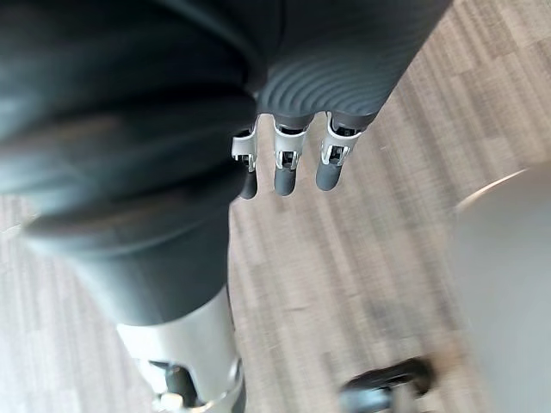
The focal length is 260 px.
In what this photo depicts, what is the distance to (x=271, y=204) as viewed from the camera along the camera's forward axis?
60.0cm

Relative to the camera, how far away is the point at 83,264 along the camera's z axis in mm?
56

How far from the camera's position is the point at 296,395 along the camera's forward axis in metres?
0.554

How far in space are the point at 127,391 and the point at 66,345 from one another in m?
0.306

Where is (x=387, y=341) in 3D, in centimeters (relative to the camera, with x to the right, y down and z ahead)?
(22.8, 24.1, 50.1)

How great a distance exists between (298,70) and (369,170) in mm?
502

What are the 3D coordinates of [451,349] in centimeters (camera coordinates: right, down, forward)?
(32.7, 24.0, 46.5)

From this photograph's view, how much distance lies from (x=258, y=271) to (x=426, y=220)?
0.360 m

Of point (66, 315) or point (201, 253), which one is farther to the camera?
point (66, 315)

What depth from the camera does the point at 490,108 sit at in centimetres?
46.1

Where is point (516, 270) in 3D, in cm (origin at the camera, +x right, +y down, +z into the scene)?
(16.6, 3.6, 17.2)

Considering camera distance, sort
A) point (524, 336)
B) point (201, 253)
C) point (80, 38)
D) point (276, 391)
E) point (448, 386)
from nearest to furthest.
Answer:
point (80, 38)
point (201, 253)
point (524, 336)
point (448, 386)
point (276, 391)

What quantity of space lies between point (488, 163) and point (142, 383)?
37.72 inches

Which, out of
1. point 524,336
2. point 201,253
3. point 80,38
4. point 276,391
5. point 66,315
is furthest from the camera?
point 66,315

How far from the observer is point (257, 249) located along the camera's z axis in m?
0.605

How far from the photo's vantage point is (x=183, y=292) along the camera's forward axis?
0.065 metres

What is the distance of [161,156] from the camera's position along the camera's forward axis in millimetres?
49

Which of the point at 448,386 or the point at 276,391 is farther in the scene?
the point at 276,391

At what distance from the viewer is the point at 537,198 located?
0.174 m

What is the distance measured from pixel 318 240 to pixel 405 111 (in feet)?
1.015

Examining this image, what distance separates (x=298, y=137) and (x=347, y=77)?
0.236ft

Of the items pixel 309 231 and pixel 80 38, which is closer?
pixel 80 38

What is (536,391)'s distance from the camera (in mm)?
155
